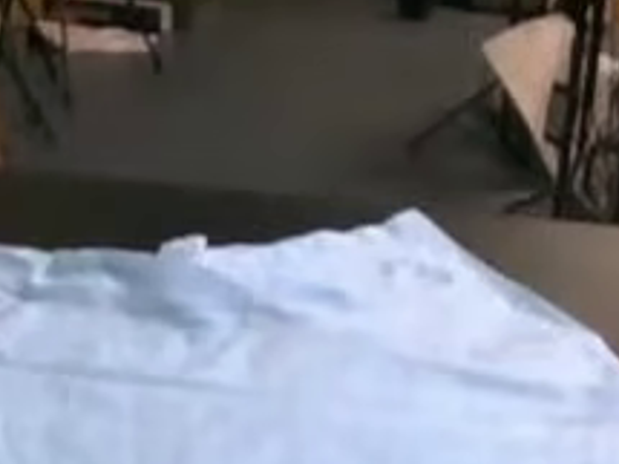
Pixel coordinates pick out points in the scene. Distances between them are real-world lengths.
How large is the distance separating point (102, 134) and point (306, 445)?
327.2cm

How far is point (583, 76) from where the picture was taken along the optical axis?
230.8 centimetres

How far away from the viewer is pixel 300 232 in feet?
1.828

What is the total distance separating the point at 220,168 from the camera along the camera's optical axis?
3223mm

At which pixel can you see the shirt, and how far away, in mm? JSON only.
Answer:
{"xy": [96, 402], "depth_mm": 386}

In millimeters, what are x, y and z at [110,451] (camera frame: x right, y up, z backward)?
(-72, -81, -354)

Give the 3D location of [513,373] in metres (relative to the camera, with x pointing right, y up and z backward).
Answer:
(0.088, -0.061, -0.400)

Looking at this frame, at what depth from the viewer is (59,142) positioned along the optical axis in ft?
11.283

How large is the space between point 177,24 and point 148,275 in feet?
16.248

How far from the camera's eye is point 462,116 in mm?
3822

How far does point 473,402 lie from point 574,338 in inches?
3.00

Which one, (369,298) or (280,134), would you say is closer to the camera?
(369,298)

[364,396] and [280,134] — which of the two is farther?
[280,134]

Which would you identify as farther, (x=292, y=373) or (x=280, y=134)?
(x=280, y=134)

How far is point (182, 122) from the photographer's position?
145.56 inches

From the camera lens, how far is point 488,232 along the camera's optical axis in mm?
555

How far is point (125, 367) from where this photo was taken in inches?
16.13

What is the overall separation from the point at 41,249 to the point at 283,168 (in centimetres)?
270.9
